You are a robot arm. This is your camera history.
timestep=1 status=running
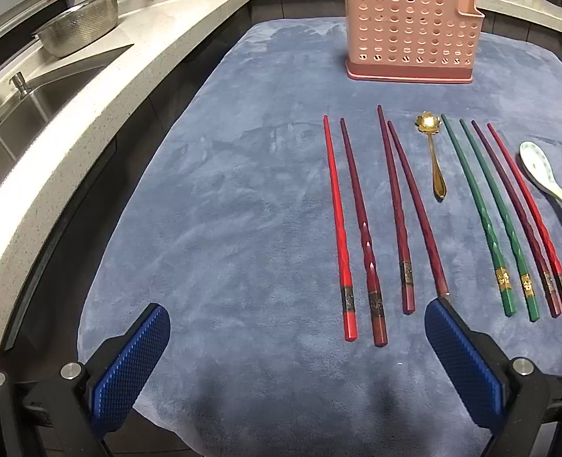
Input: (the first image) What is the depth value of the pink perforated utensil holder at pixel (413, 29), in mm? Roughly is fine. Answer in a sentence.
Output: The pink perforated utensil holder at pixel (413, 29) sits about 299mm away.
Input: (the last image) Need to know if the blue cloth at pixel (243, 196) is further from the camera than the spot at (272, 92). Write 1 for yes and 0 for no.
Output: 0
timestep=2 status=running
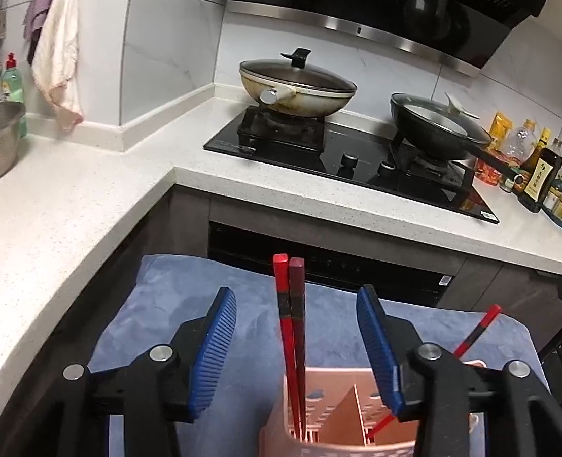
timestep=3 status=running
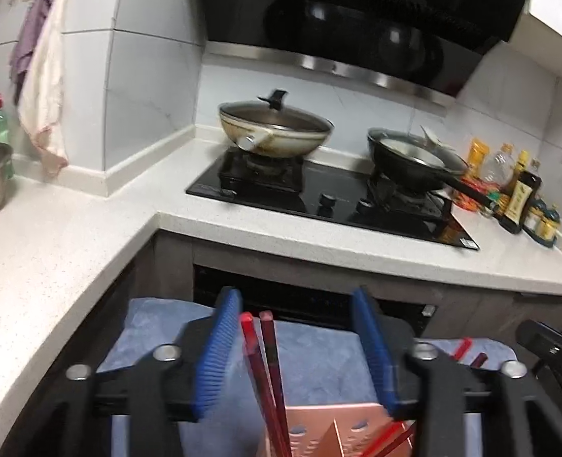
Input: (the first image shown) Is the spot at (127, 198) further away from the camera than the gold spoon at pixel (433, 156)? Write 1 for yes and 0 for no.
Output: 1
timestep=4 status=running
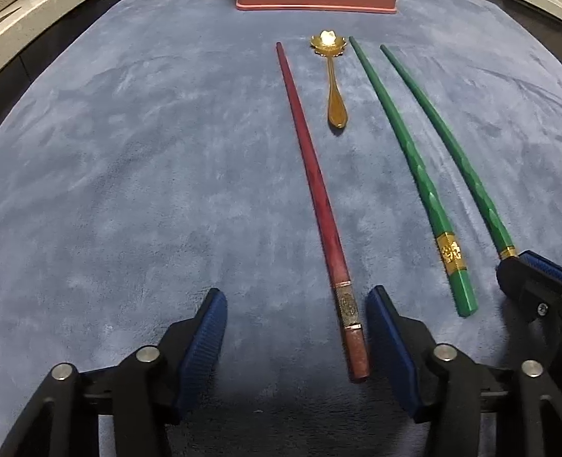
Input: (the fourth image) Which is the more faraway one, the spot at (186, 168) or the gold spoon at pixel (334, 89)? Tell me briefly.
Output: The gold spoon at pixel (334, 89) is more distant.
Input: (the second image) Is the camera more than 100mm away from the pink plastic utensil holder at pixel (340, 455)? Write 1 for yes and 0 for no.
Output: 1
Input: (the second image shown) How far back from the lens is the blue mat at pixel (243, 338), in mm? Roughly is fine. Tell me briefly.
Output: 381mm or so.
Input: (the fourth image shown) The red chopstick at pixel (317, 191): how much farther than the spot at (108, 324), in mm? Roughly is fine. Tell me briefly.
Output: It's 29mm farther away.
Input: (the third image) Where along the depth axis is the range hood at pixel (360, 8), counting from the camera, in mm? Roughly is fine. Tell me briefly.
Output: 723mm.
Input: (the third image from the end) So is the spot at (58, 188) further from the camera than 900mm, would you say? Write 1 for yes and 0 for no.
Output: 0
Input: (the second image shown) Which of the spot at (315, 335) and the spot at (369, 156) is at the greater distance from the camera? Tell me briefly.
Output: The spot at (369, 156) sits farther back.
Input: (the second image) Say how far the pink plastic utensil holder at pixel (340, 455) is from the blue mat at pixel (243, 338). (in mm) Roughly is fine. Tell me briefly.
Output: Roughly 222mm.
